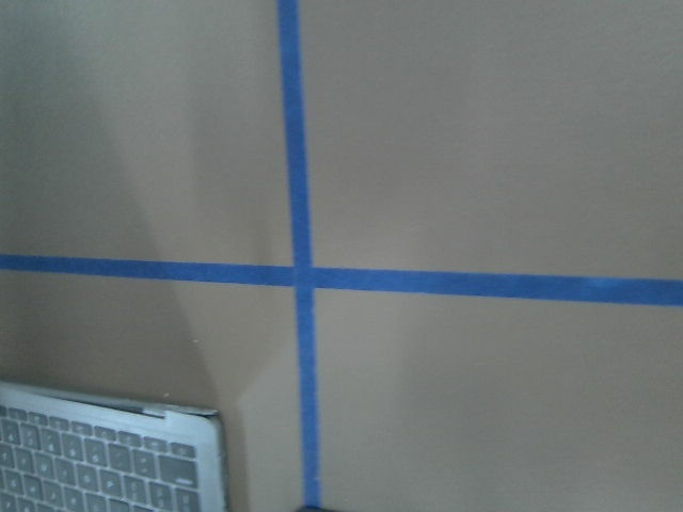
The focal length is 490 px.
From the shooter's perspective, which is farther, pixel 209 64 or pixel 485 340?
pixel 209 64

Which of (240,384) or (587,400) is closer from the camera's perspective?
(587,400)

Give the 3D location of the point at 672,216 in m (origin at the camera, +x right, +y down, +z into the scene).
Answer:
(0.118, -0.014, 0.175)

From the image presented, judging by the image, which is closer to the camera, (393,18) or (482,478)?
(393,18)

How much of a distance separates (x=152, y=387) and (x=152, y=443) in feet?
0.101

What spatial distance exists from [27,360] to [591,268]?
33.3 cm

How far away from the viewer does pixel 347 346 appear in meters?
0.231

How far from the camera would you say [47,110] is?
271 millimetres

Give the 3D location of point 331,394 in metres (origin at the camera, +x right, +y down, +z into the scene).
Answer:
(-0.005, 0.068, 0.240)

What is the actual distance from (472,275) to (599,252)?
0.048 m

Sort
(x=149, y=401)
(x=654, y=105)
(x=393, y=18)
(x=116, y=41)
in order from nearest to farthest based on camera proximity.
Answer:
(x=654, y=105) → (x=393, y=18) → (x=116, y=41) → (x=149, y=401)

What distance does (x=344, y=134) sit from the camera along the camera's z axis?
0.698ft

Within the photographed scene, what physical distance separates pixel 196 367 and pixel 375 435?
0.103m

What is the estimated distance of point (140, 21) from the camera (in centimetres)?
23.9

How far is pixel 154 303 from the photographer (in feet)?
0.886

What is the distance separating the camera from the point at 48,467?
321 mm

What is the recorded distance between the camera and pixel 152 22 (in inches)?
9.32

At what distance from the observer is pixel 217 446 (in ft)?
0.863

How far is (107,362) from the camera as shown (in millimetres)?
292

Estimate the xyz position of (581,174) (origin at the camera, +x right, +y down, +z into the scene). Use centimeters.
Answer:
(8.9, -3.0, 18.3)

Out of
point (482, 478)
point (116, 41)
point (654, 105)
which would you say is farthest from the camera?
point (116, 41)

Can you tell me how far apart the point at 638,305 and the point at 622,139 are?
6.2 centimetres

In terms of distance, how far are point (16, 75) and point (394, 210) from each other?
23.0 cm
